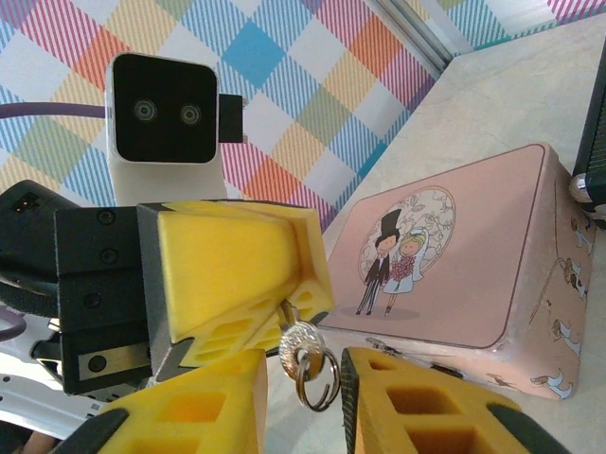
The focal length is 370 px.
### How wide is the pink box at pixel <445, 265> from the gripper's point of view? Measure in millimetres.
That'd be about 178 millimetres.

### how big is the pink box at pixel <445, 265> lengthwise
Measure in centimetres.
25.0 centimetres, roughly.

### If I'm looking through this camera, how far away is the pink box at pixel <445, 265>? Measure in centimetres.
It's roughly 29.7 centimetres from the lens.

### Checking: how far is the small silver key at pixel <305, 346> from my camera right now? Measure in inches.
That's 3.5 inches.

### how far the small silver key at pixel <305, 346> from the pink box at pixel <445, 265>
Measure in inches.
About 9.4 inches.

